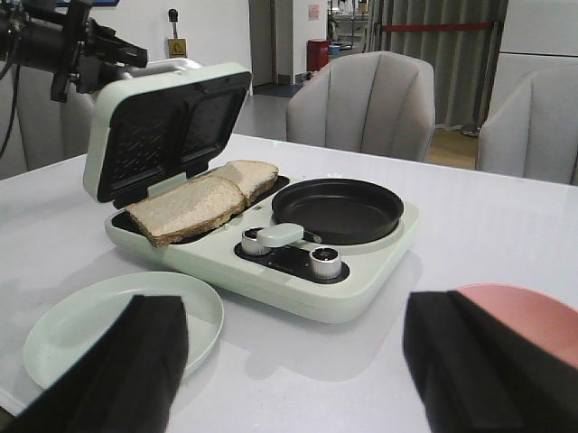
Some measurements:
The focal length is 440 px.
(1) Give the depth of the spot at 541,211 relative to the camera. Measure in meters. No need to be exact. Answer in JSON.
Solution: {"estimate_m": 0.71}
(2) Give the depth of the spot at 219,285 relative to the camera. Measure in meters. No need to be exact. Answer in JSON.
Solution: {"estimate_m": 0.48}
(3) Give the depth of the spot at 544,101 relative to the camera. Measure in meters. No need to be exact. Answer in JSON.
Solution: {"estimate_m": 1.16}
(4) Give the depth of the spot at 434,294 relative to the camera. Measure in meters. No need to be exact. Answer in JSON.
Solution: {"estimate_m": 0.10}
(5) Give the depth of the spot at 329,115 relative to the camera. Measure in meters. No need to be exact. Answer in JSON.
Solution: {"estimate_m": 1.46}
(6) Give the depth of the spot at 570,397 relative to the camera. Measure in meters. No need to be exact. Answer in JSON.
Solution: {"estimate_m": 0.06}
